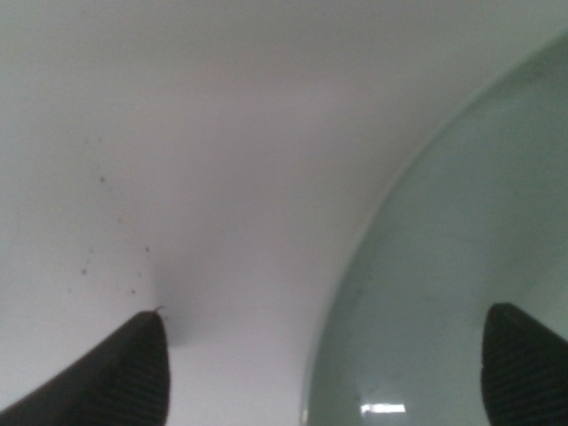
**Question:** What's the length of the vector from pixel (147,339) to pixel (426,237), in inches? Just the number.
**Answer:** 2.5

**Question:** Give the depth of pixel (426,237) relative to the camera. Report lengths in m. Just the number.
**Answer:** 0.120

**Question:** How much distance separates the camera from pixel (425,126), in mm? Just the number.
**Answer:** 115

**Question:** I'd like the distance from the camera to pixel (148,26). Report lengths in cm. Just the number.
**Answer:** 10.9

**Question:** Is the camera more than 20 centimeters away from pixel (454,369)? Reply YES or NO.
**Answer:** NO

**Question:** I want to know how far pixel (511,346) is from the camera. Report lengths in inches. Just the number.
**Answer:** 4.0

